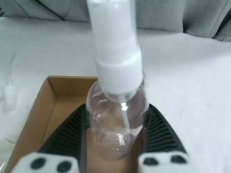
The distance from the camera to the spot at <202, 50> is 15in.
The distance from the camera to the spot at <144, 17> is 14in.
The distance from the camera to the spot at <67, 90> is 11in.
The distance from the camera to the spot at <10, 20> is 18in.
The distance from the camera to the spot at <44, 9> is 16in.
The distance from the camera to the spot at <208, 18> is 13in.
